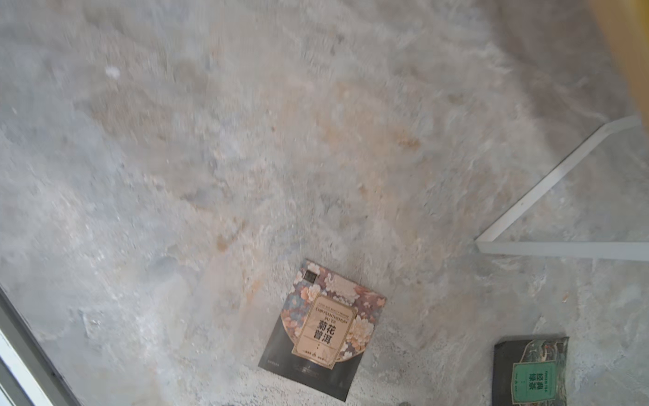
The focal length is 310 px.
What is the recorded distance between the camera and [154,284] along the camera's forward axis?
22.7cm

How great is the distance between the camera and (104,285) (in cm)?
21.9

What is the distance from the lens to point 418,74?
0.300 metres

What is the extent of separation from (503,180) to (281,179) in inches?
8.56

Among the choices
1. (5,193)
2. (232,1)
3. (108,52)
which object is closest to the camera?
(5,193)

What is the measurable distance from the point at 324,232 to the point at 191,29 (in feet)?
0.585

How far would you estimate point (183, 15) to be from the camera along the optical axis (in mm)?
258

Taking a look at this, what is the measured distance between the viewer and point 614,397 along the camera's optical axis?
1.009 ft

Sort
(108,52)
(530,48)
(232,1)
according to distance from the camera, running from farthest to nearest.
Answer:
(530,48) > (232,1) > (108,52)

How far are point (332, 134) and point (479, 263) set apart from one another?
179 millimetres

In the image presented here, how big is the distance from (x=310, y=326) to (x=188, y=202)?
13.1 centimetres

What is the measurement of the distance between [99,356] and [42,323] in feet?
0.138

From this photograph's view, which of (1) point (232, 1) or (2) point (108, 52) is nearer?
(2) point (108, 52)

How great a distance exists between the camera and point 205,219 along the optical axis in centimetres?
24.1

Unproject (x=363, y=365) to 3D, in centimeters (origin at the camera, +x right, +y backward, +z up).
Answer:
(3.3, -25.3, -13.0)

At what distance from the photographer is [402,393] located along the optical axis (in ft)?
0.844

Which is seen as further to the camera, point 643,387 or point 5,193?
point 643,387

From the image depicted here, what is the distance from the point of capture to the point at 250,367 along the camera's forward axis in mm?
233

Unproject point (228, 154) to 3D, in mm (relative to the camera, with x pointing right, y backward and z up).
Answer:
(-75, -251, 33)

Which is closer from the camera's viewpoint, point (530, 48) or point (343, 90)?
point (343, 90)

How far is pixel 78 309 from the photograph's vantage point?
21.4 centimetres

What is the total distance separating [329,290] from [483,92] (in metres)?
0.233

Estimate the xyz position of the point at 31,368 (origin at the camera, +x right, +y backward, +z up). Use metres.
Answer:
(-0.198, -0.203, -0.104)
